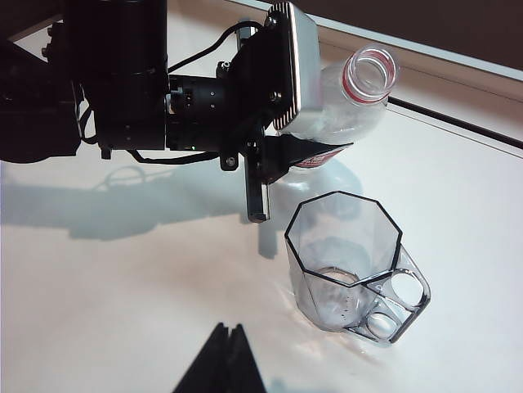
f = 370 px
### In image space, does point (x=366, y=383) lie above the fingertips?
No.

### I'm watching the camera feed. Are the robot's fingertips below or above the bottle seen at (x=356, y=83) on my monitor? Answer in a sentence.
In the picture, the robot's fingertips are below the bottle seen at (x=356, y=83).

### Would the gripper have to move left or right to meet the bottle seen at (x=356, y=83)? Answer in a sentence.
From the hand's current position, the bottle seen at (x=356, y=83) is to the right.

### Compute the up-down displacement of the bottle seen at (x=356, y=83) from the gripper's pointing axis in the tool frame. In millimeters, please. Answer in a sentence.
From the hand camera's perspective, the bottle seen at (x=356, y=83) is offset from the gripper centerline by 19 millimeters up.

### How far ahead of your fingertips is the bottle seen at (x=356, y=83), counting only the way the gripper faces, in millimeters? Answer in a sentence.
The fingertips would draw level with the bottle seen at (x=356, y=83) after a forward move of 176 millimeters.

